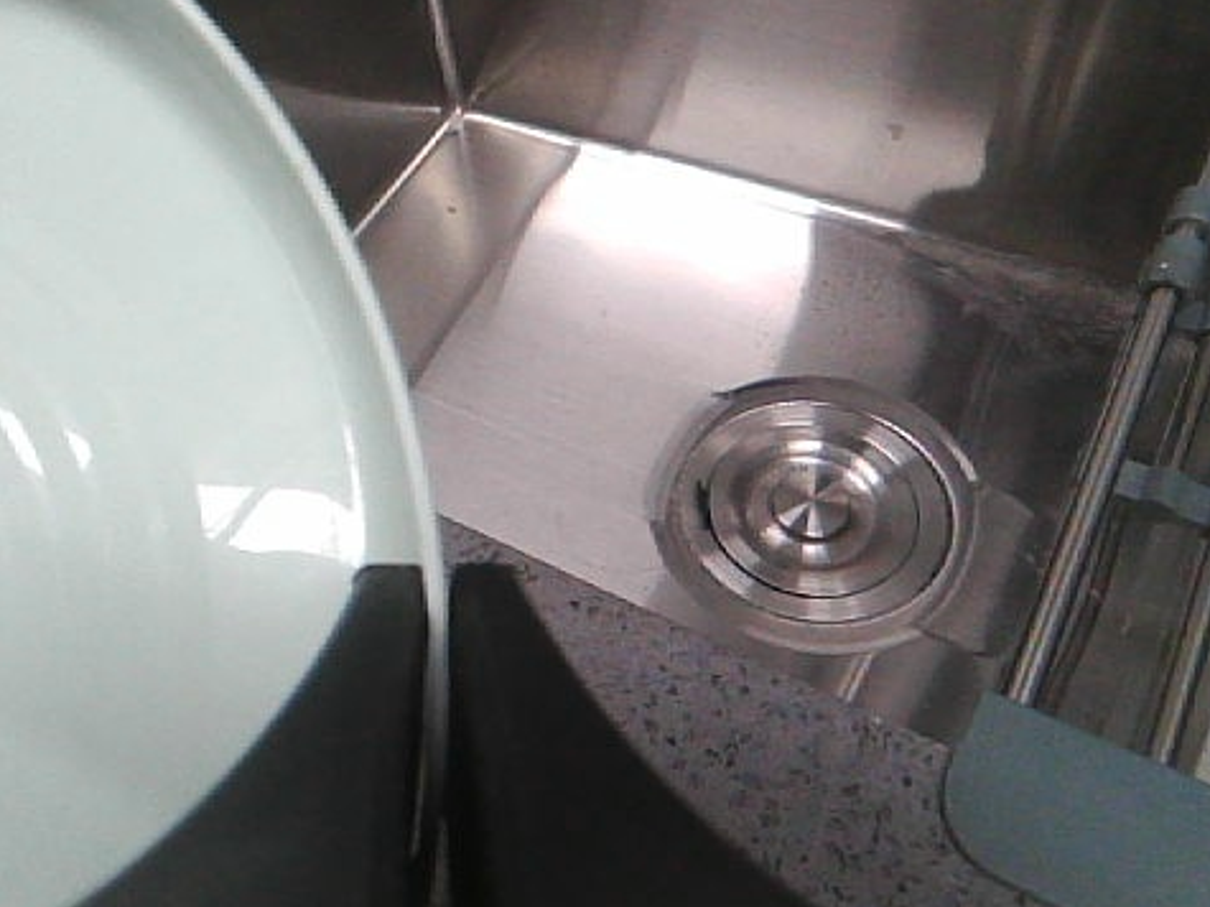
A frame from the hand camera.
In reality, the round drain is 12cm wide.
